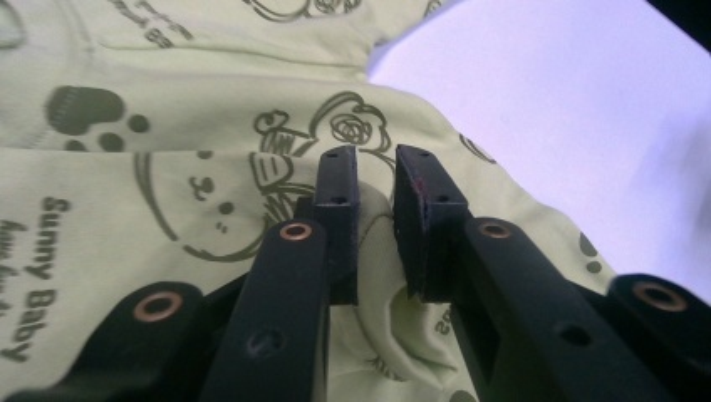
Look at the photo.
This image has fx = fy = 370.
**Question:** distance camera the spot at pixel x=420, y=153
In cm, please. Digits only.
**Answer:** 11.8

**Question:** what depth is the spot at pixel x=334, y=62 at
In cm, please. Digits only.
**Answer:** 17.8

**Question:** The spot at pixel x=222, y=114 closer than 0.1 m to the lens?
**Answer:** no

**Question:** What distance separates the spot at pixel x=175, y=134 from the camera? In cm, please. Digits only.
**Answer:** 14.1

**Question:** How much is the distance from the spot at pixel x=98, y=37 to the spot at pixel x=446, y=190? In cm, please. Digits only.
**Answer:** 15.5

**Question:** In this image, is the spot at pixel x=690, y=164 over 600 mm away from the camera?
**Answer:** no

